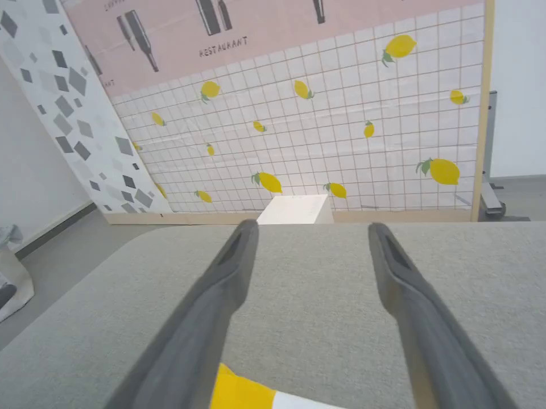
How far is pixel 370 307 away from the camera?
0.28 metres

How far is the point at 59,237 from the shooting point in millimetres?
1794

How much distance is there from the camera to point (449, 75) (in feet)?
2.14

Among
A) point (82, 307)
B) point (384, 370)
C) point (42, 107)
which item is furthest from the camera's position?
point (42, 107)

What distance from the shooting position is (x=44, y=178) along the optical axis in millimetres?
1662

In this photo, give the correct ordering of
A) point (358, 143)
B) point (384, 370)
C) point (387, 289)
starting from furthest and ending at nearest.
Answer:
point (358, 143) > point (384, 370) > point (387, 289)

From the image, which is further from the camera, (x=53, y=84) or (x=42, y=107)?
(x=42, y=107)

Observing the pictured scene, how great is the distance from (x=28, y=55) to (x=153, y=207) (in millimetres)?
794

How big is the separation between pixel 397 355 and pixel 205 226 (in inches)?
17.29

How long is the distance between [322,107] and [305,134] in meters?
0.11

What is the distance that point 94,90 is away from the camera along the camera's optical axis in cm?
115.5

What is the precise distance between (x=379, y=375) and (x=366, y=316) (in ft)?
0.20

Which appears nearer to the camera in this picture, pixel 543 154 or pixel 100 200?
pixel 543 154

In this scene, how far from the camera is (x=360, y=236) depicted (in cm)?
40.3

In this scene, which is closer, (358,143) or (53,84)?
(358,143)

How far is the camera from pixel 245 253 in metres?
0.09

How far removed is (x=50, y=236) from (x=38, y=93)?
848mm

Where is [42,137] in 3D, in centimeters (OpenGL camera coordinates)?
(-123.9, 36.2, -160.5)

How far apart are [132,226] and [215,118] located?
94.3 centimetres

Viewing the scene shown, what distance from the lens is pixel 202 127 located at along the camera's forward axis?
1.05 meters

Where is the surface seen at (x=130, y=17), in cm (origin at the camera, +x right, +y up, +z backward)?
(-45.3, 59.6, -92.0)

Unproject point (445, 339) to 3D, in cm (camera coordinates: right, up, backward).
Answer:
(3.9, -3.0, -5.9)

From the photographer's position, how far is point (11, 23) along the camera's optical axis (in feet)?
3.72
